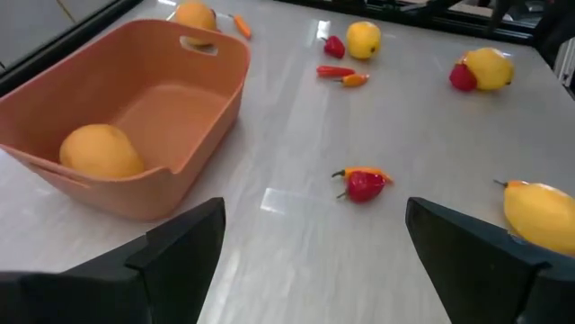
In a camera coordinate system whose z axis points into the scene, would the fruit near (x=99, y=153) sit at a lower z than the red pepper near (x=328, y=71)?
yes
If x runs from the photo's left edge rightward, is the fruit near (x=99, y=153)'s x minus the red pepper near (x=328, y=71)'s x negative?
yes
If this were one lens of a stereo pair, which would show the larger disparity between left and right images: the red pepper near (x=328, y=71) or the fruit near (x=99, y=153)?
the fruit
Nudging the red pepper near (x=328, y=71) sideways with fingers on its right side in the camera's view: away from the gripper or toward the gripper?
toward the gripper
